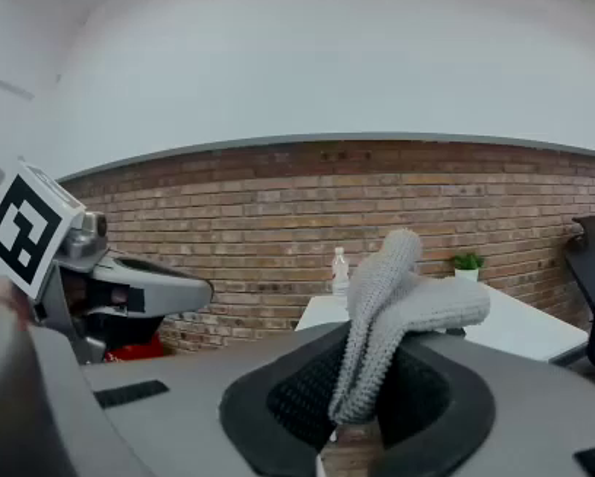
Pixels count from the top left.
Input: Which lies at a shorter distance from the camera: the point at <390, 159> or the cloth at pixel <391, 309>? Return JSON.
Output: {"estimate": "cloth at pixel <391, 309>"}
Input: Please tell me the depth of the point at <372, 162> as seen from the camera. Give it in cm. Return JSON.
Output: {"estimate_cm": 89.5}
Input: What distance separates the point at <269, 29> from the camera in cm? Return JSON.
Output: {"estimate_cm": 78.3}
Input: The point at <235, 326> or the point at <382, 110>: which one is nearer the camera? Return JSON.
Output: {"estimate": "point at <382, 110>"}
